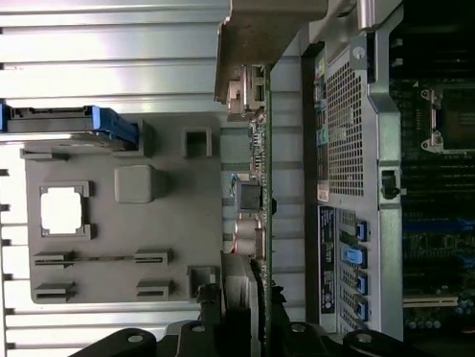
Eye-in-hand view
### How far does the tray @ (191, 205) lie from the point of view of this shot?
A: 42 cm B: 20 cm
A

### The drive @ (49, 121): more than 70 cm from the lens or not?
A: Yes B: No
B

### Which is at less depth: the surface at (51, 232) or the long silver metal end bracket @ (264, 4)?
A: the surface at (51, 232) B: the long silver metal end bracket @ (264, 4)
B

### Does the surface at (310, 354) appear closer to the camera than the chip @ (64, 210) in this picture?
A: No B: Yes
B

### Depth reading at the surface at (189, 58)?
A: 43 cm B: 20 cm C: 9 cm
A

### Where along the depth axis is the surface at (363, 239), counting from the camera?
A: 18 cm B: 29 cm
B

### So how far away from us is the surface at (194, 35) in this picture?
A: 73 cm B: 43 cm
B

